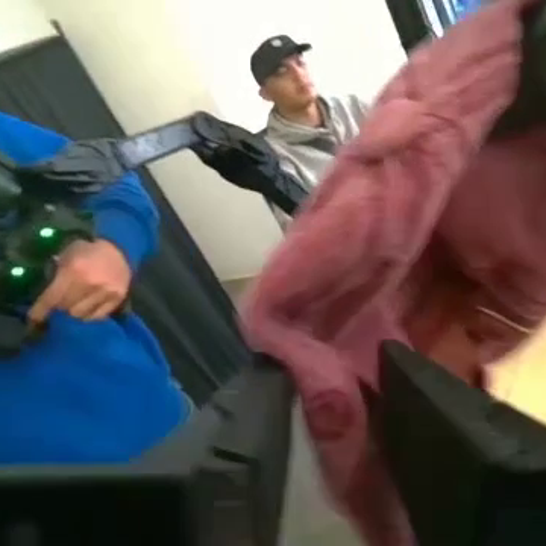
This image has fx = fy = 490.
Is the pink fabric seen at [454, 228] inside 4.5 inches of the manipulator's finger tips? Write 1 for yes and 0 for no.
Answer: 1
